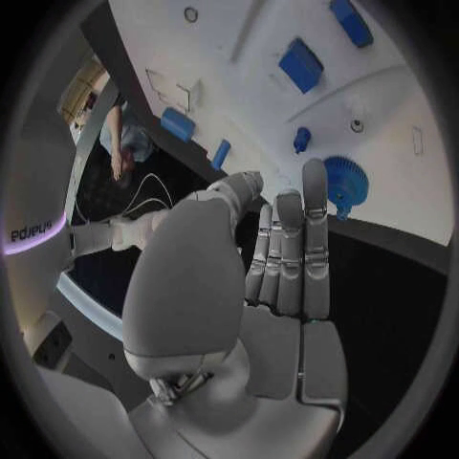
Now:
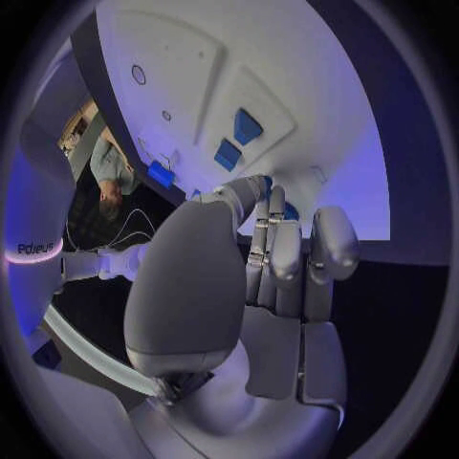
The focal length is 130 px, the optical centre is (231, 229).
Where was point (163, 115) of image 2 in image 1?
[185, 15]
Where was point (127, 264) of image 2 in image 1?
[141, 234]
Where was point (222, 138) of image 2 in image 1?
[292, 39]
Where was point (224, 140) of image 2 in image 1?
[296, 41]
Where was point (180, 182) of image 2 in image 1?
[201, 135]
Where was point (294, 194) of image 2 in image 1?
[374, 159]
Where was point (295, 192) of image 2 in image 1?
[376, 156]
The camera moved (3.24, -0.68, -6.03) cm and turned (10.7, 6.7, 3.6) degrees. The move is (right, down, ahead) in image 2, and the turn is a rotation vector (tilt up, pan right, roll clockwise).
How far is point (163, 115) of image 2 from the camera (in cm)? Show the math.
Same point in image 1: (185, 15)
Lens distortion: too large to triangulate
Estimated depth ≈ 12.0 cm
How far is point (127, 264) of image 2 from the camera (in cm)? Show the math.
Same point in image 1: (141, 234)
Lens distortion: too large to triangulate
Estimated depth ≈ 39.9 cm
